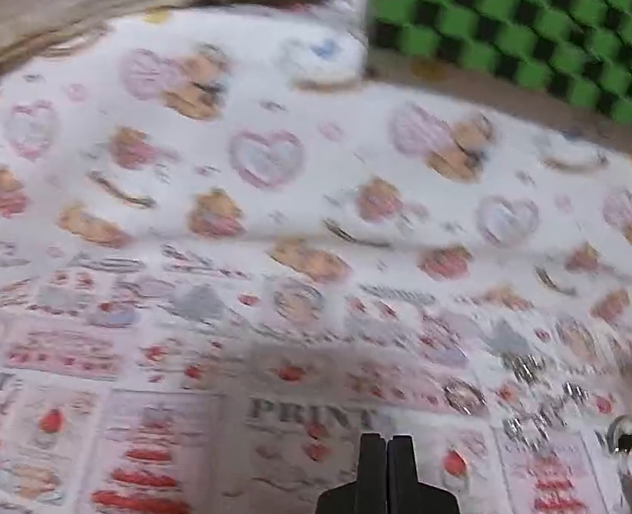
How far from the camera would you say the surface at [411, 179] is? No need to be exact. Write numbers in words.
twenty-three centimetres
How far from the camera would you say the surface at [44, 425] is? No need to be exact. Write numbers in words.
seventeen centimetres
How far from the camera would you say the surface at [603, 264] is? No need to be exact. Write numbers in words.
twenty-five centimetres
